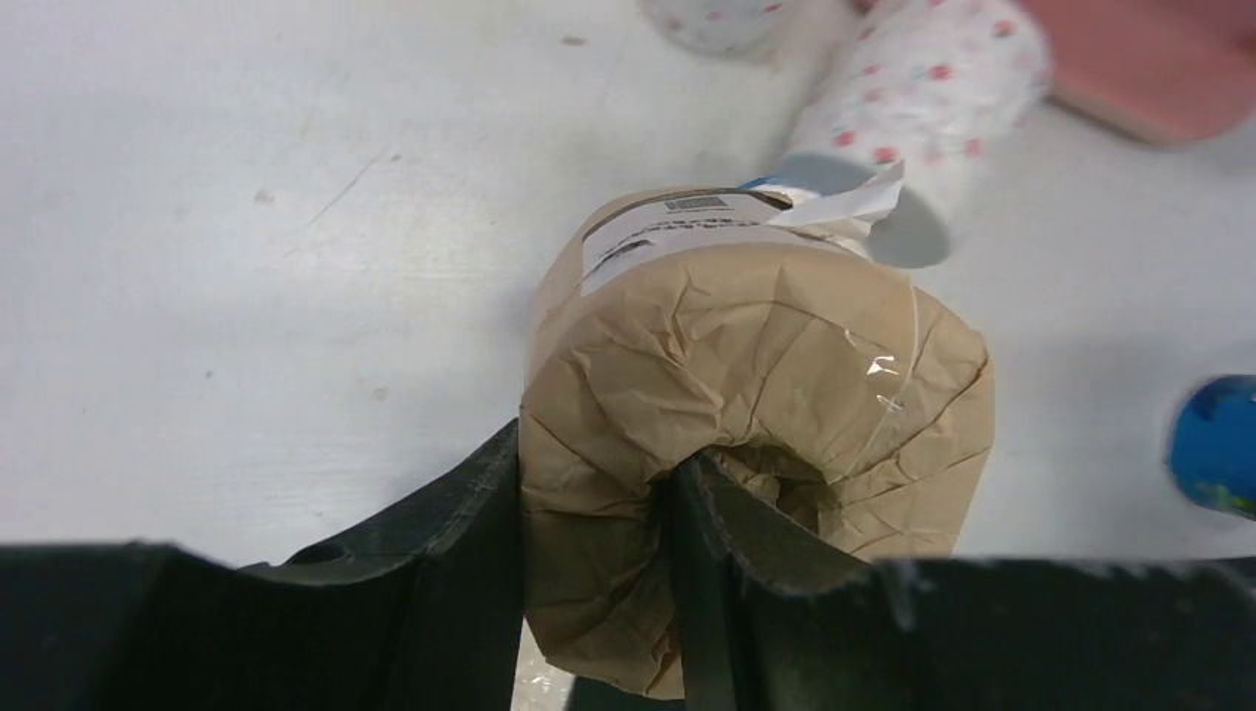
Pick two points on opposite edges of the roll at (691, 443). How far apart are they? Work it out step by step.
Real size ≈ 9.7 cm
Edges: (520, 443), (990, 443)
Size in the image = 990 − 520 = 470 px
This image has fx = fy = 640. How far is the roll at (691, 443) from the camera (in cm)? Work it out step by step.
Depth = focal length × real size ÷ size in the image = 640 × 9.7 ÷ 470 = 13.2 cm
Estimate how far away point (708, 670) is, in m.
0.075
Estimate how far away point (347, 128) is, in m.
0.347
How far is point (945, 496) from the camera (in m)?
0.136
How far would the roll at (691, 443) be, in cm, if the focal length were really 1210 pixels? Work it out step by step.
Depth = focal length × real size ÷ size in the image = 1210 × 9.7 ÷ 470 = 25.0 cm
